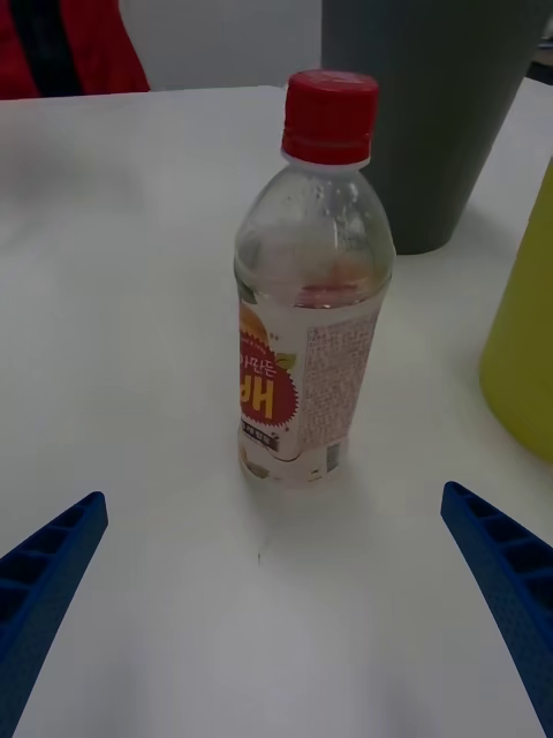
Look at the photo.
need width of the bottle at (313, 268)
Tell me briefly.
Just about 2.4 inches.

